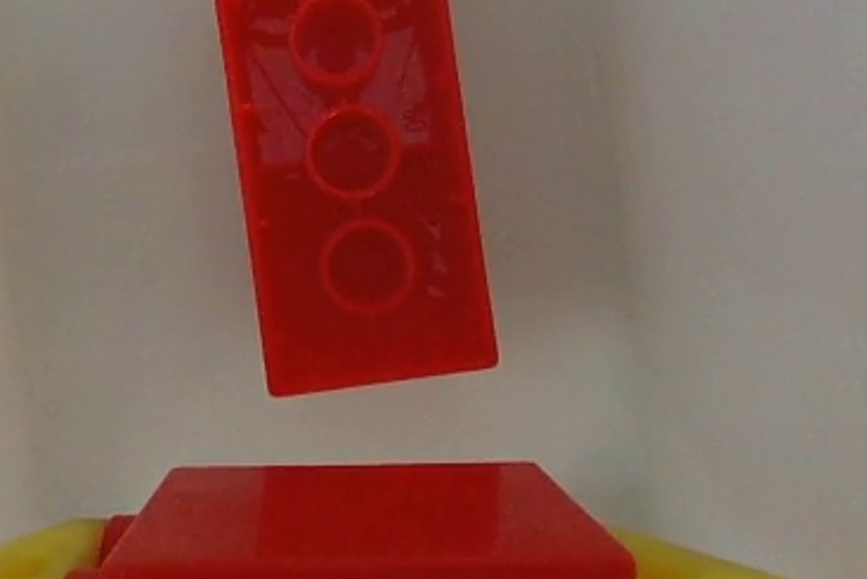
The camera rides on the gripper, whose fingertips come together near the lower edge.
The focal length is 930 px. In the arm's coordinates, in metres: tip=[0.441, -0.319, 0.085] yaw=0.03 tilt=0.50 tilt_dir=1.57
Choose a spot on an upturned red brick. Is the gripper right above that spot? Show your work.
Upturned red brick: at (350, 150)
Spot straight below the gripper: (336, 574)
Gap right in the picture ≈ 0.003 m
Gap up in the picture ≈ 0.046 m
Picture right, in the arm's axes = (cos(yaw), sin(yaw)) = (cos(0.03), sin(0.03)) = (1.000, 0.030)
Picture up, in the arm's axes = (-sin(yaw), cos(yaw)) = (-0.030, 1.000)
Move = gap right × picture right + gap up × picture up = 0.003 × (1.000, 0.030) + 0.046 × (-0.030, 1.000) = (0.002, 0.046) m
Goal = tip + move = (0.441, -0.319) + (0.002, 0.046) = (0.443, -0.273) m
Length of the move = √(0.002² + 0.046²) = 0.046 m
Lined up (within 0.02 m)? 0.046 ≥ 0.02, so no
